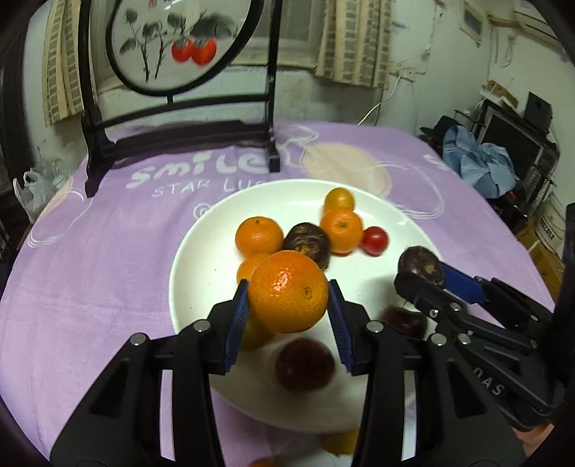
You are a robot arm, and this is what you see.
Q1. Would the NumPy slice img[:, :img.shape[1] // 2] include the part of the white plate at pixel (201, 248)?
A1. Yes

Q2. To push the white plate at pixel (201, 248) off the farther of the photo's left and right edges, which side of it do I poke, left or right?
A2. Left

